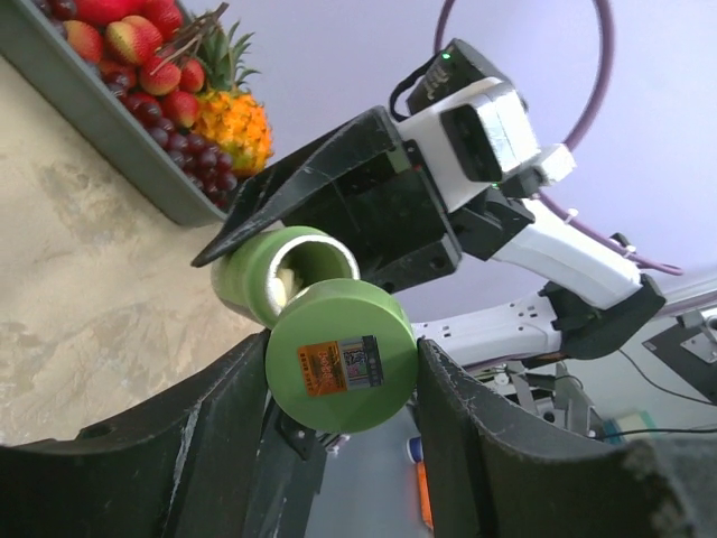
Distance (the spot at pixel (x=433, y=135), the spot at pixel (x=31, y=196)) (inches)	12
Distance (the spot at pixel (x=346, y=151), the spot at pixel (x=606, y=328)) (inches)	15
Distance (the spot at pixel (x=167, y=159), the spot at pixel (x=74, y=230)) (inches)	4
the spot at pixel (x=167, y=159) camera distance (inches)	16
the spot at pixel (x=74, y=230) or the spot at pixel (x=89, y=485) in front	spot at pixel (x=89, y=485)
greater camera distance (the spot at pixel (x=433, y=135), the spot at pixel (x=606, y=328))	spot at pixel (x=606, y=328)
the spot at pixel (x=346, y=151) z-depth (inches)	9
